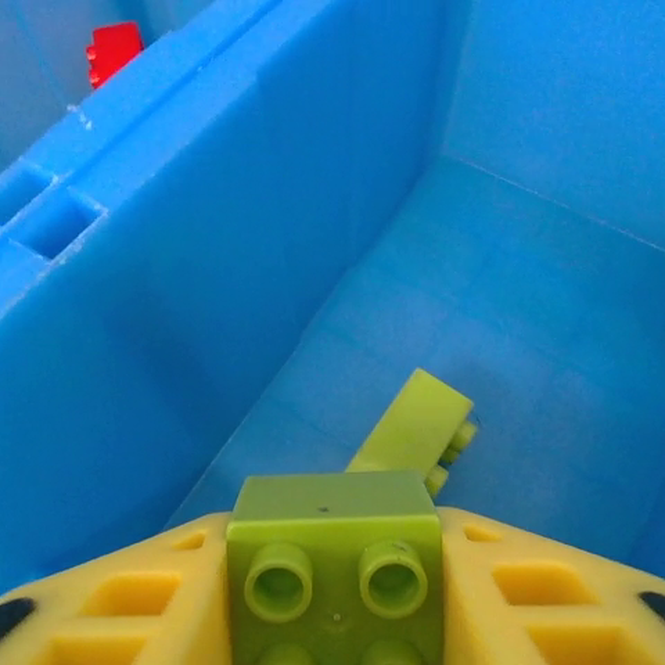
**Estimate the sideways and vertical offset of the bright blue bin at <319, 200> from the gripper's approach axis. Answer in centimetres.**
0.3 centimetres left, then 4.1 centimetres up.

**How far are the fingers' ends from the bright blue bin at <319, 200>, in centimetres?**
9.5 centimetres.

